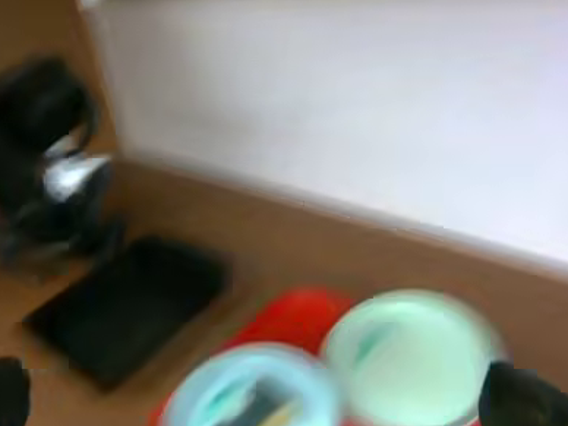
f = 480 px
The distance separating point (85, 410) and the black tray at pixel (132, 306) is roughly 0.176m.
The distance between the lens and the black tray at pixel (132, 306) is 0.701m.
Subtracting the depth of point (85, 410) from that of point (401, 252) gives 0.202m.
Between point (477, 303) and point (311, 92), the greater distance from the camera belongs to point (311, 92).
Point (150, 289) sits 0.730m from the camera.
